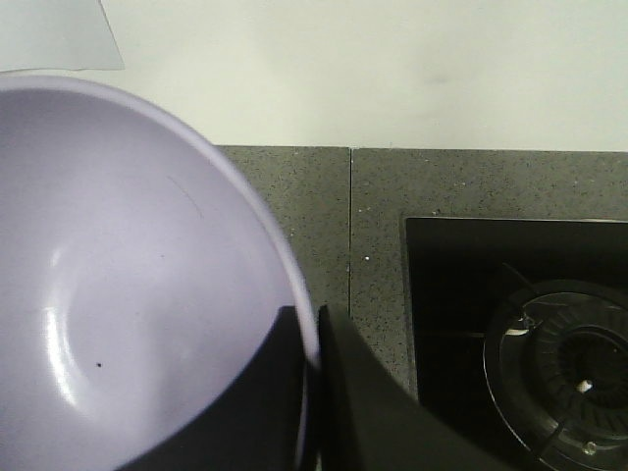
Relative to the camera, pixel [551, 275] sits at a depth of 19 in.
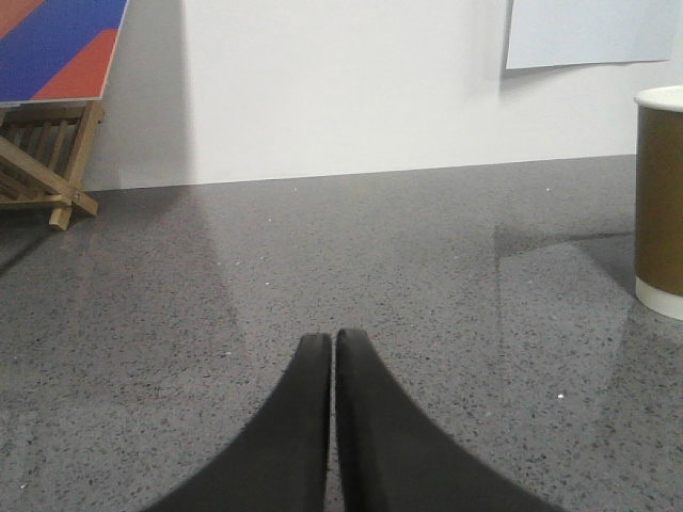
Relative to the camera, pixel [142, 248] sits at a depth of 19 in.
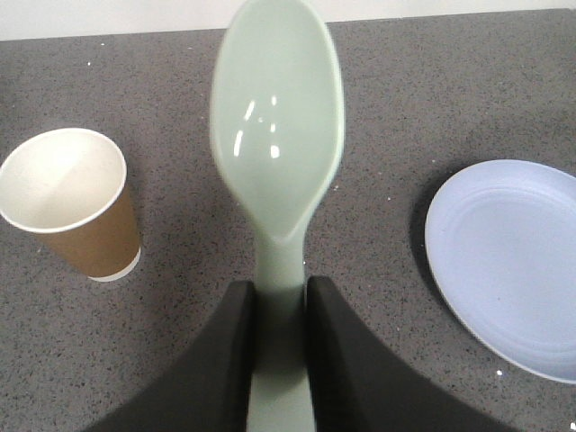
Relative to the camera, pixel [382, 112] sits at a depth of 21 in.
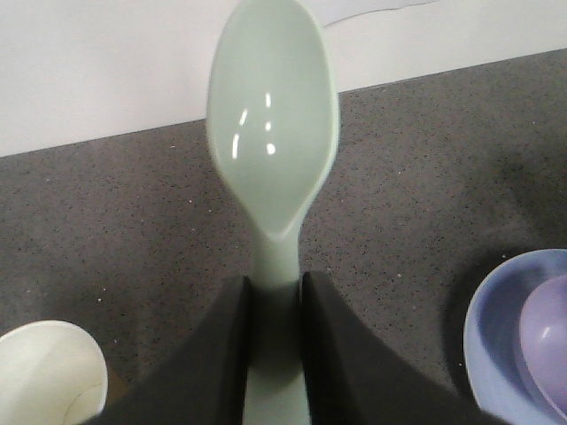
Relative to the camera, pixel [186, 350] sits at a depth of 3 in.
